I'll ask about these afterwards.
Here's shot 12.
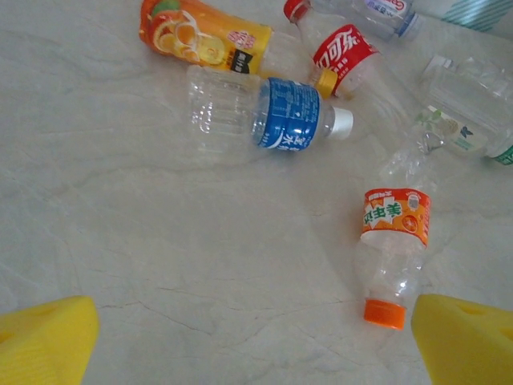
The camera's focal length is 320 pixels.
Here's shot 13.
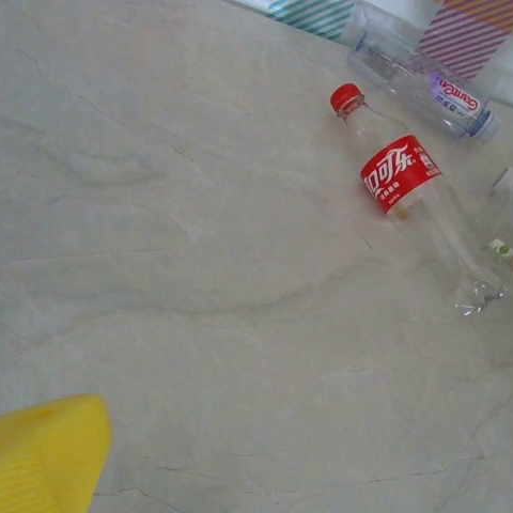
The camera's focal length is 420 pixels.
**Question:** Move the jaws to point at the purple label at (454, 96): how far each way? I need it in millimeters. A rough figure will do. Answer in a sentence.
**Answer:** To center the purple label at (454, 96) on the tool axis, the gripper moves 145 millimetres to the right and 33 millimetres up.

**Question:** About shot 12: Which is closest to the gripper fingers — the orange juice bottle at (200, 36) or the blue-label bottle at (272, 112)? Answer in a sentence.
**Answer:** The fingertips lie closer to one of the orange juice bottle at (200, 36) and the blue-label bottle at (272, 112): the blue-label bottle.

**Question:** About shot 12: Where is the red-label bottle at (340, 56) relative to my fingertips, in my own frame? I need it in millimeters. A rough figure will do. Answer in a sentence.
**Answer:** I can touch the red-label bottle at (340, 56) with my fingertips by moving 93 millimetres to the right, 57 millimetres up and 289 millimetres forward.

